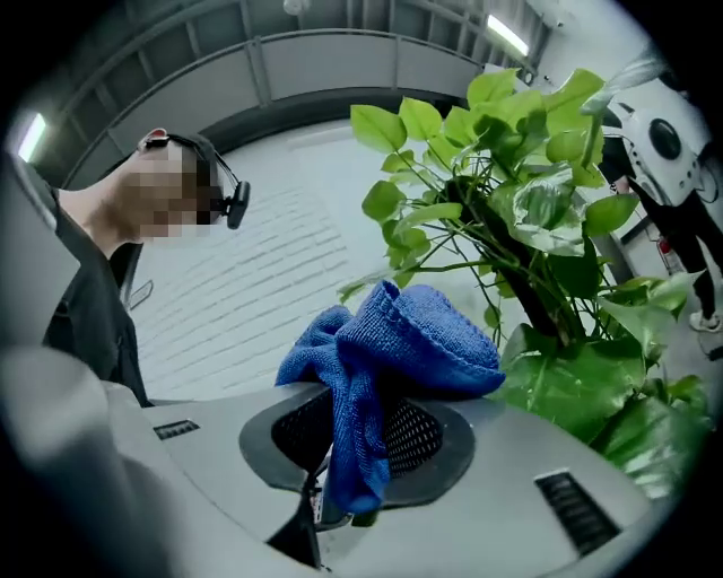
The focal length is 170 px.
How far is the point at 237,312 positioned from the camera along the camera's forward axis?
0.567 metres

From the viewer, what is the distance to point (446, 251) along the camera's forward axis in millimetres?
678

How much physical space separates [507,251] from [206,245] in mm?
1184

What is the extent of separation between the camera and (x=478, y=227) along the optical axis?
0.296 m

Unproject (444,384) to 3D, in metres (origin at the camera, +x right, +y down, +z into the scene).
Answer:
(0.039, 0.045, 0.070)

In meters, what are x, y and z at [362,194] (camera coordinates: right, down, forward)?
(-0.001, -0.494, 0.821)

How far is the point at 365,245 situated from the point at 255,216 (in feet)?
1.995

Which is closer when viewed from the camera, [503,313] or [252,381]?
[252,381]

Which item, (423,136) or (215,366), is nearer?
(423,136)

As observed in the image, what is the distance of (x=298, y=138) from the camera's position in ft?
3.442

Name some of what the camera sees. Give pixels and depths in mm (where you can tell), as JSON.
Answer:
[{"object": "cloth", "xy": [395, 334], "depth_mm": 78}, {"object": "white machine", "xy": [662, 137]}, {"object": "plant", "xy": [543, 227]}]

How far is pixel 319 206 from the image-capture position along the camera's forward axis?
0.786 meters

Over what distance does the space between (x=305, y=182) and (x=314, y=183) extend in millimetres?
62

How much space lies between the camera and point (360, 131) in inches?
12.30

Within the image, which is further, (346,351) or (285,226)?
(285,226)

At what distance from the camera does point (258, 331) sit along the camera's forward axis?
0.542 metres

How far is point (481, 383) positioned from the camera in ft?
0.210

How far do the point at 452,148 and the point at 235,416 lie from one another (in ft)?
1.965
